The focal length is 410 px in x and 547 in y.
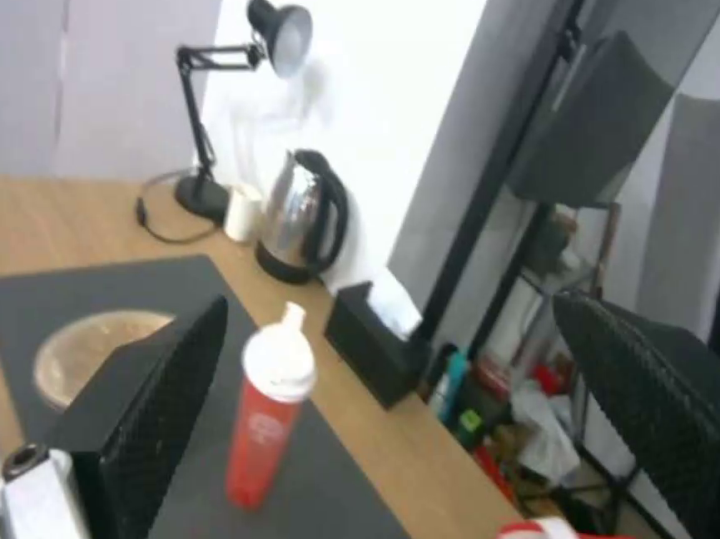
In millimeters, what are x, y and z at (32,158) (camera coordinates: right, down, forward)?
(-1024, -261, 1234)

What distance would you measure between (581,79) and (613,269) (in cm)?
245.3

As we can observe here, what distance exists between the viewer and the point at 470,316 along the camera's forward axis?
4.662ft

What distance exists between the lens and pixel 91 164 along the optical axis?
1324mm

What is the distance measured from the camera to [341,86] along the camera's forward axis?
100.4cm

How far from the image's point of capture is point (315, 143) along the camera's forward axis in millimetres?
1080

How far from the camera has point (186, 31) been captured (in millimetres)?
1296

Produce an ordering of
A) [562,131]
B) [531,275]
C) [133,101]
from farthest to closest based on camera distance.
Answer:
[531,275] > [133,101] > [562,131]

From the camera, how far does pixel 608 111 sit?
840mm

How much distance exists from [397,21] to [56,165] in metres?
1.142

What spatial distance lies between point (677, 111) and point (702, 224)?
0.386 metres

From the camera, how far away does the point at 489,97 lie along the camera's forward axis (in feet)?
2.988

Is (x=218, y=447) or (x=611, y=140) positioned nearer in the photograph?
(x=218, y=447)

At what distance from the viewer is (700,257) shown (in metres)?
1.323

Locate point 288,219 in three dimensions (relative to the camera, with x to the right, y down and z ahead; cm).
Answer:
(-17.0, -8.9, 95.0)

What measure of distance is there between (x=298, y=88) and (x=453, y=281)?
57.6 centimetres

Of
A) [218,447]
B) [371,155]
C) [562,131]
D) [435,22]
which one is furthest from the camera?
[371,155]

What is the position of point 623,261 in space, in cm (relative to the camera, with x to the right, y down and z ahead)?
(173.1, -3.8, 263.1)

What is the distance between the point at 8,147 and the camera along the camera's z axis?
119.1cm

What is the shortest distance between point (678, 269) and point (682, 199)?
7.58 inches

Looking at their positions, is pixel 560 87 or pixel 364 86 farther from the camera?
pixel 364 86

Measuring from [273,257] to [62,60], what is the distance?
0.827 meters
